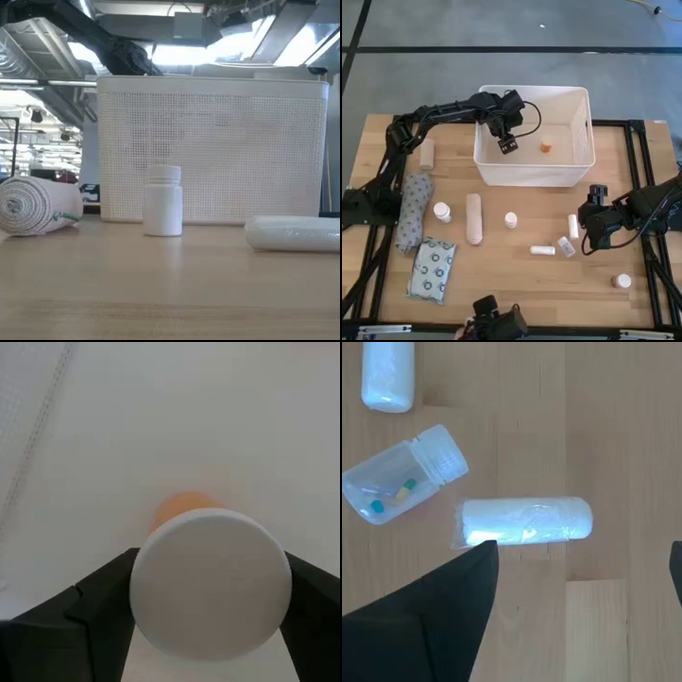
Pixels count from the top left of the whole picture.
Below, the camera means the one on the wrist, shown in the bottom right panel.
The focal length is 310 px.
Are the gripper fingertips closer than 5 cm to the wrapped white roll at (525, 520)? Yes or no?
no
